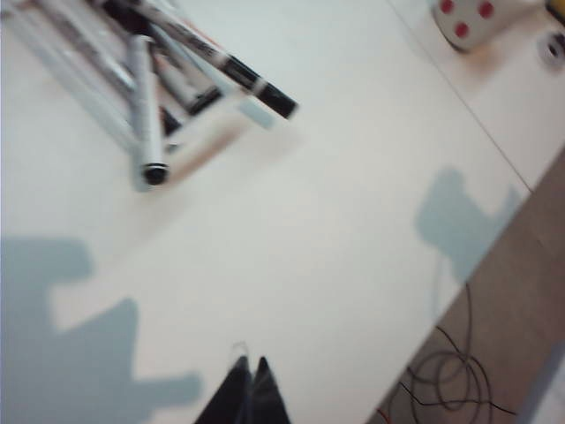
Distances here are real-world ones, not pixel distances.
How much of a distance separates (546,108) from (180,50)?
470 mm

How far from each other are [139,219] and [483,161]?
368 mm

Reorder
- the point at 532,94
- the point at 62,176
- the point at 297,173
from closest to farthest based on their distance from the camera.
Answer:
the point at 62,176 → the point at 297,173 → the point at 532,94

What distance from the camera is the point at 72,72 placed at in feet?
0.956

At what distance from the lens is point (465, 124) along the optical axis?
1.483 feet

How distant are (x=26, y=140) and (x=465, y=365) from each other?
143.0 cm

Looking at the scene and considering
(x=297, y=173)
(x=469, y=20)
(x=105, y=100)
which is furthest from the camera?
(x=469, y=20)

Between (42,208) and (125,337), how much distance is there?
0.101 meters

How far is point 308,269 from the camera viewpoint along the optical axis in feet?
1.089

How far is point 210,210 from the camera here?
1.015ft

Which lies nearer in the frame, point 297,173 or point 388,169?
point 297,173

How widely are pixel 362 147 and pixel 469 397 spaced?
125.9cm

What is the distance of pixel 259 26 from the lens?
36.8 cm

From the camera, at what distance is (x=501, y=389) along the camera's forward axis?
1380 mm

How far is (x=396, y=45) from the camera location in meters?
0.436

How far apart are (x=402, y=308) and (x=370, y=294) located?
0.117 ft

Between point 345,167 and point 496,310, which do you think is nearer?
point 345,167

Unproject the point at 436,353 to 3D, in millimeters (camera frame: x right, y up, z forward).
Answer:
(476, -457, 1308)

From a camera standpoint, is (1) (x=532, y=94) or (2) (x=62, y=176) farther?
(1) (x=532, y=94)

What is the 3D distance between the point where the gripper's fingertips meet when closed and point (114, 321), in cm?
20.4

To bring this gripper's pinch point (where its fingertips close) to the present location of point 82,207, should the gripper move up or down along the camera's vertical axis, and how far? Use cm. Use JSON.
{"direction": "up", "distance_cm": 4.2}

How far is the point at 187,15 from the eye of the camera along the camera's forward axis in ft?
1.116

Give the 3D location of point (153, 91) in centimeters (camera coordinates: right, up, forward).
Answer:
(-9.2, 8.2, 27.1)

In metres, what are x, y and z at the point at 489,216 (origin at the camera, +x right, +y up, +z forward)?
(0.215, -0.004, 0.433)

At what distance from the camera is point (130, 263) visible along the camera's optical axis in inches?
10.94

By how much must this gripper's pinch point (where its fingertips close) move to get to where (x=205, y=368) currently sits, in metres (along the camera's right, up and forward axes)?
(-0.050, -0.071, 0.187)

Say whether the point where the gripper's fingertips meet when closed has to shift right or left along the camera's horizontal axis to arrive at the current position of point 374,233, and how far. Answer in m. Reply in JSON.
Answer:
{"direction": "right", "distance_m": 0.087}
